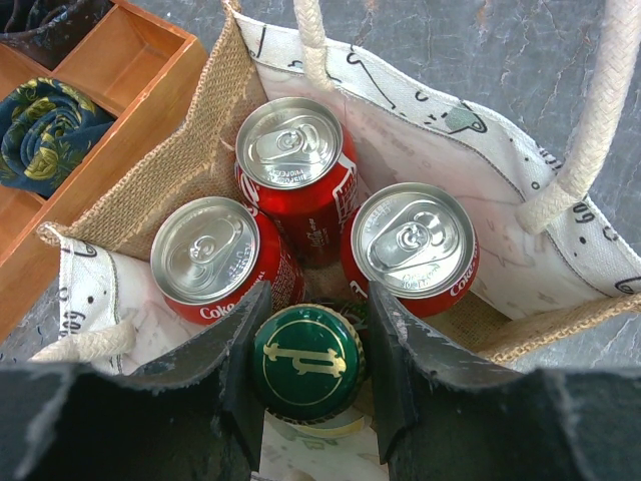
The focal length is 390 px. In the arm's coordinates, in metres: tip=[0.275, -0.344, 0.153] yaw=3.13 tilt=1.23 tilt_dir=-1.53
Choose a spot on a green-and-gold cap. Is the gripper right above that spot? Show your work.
Green-and-gold cap: at (307, 363)
Spot straight below the gripper: (351, 331)
Offset right in the picture ≈ 0.003 m
Offset up in the picture ≈ -0.028 m
Picture right, in the arm's axes = (cos(yaw), sin(yaw)) = (cos(3.13), sin(3.13)) = (-1.000, 0.012)
Picture up, in the arm's axes = (-sin(yaw), cos(yaw)) = (-0.012, -1.000)
Move = offset right * picture right + offset up * picture up = 0.003 * (-1.000, 0.012) + (-0.028) * (-0.012, -1.000) = (-0.003, 0.028) m
Target = tip + move = (0.275, -0.344) + (-0.003, 0.028) = (0.272, -0.316) m
Distance to move = sqrt((-0.003)^2 + 0.028^2) = 0.028 m
Lined up (within 0.02 m)? 0.028 >= 0.02, so no
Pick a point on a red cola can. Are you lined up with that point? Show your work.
Red cola can: at (216, 246)
Spot straight below the gripper: (351, 331)
Offset right in the picture ≈ -0.050 m
Offset up in the picture ≈ 0.026 m
Picture right, in the arm's axes = (cos(yaw), sin(yaw)) = (cos(3.13), sin(3.13)) = (-1.000, 0.012)
Picture up, in the arm's axes = (-sin(yaw), cos(yaw)) = (-0.012, -1.000)
Move = offset right * picture right + offset up * picture up = -0.050 * (-1.000, 0.012) + 0.026 * (-0.012, -1.000) = (0.050, -0.027) m
Target = tip + move = (0.275, -0.344) + (0.050, -0.027) = (0.325, -0.371) m
Distance to move = sqrt(0.050^2 + (-0.027)^2) = 0.057 m
Lined up (within 0.02 m)? 0.057 >= 0.02, so no
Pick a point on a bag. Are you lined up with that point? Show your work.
Bag: at (537, 281)
Spot straight below the gripper: (351, 331)
Offset right in the picture ≈ 0.093 m
Offset up in the picture ≈ 0.009 m
Picture right, in the arm's axes = (cos(yaw), sin(yaw)) = (cos(3.13), sin(3.13)) = (-1.000, 0.012)
Picture up, in the arm's axes = (-sin(yaw), cos(yaw)) = (-0.012, -1.000)
Move = offset right * picture right + offset up * picture up = 0.093 * (-1.000, 0.012) + 0.009 * (-0.012, -1.000) = (-0.093, -0.008) m
Target = tip + move = (0.275, -0.344) + (-0.093, -0.008) = (0.182, -0.352) m
Distance to move = sqrt((-0.093)^2 + (-0.008)^2) = 0.093 m
Lined up (within 0.02 m)? 0.093 >= 0.02, so no
